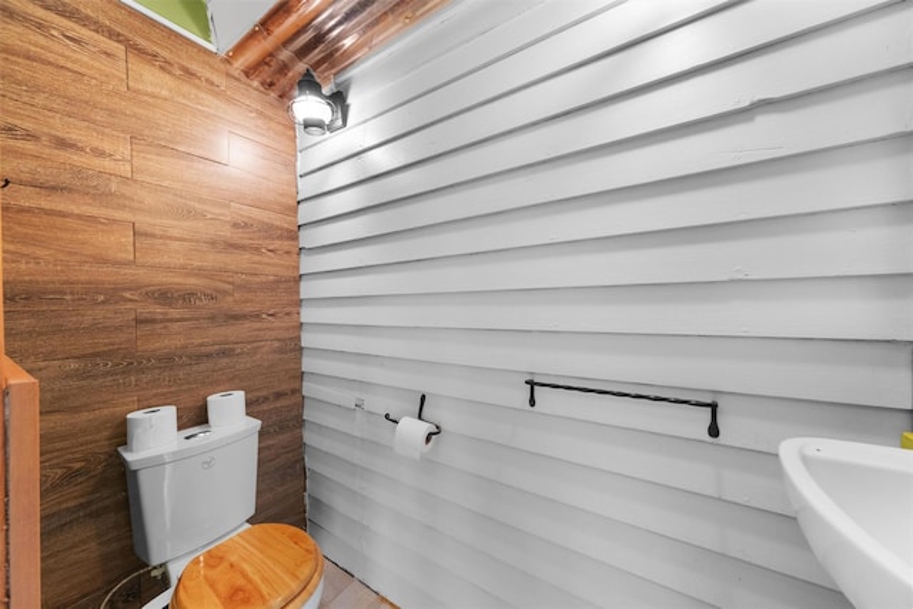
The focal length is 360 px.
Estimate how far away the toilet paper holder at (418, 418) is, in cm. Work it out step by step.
Edges: (384, 418), (426, 395)
Real span ≈ 19.9 cm
Span in pixels = √((426 − 384)² + (418 − 395)²) = 48 px
Distance = focal length × real span / span in pixels = 360 × 19.9 / 48 = 149.2 cm
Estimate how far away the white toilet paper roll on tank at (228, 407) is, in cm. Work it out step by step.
Edges: (206, 409), (245, 409)
Real span ≈ 16.7 cm
Span in pixels = 245 − 206 = 39 px
Distance = focal length × real span / span in pixels = 360 × 16.7 / 39 = 154.2 cm
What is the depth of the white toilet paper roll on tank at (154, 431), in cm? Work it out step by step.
Edges: (126, 429), (177, 429)
Real span ≈ 18.3 cm
Span in pixels = 177 − 126 = 51 px
Distance = focal length × real span / span in pixels = 360 × 18.3 / 51 = 129.2 cm
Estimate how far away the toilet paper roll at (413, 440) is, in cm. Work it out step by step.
Edges: (394, 432), (432, 442)
Real span ≈ 15.6 cm
Span in pixels = √((432 − 394)² + (442 − 432)²) = 39 px
Distance = focal length × real span / span in pixels = 360 × 15.6 / 39 = 144.0 cm
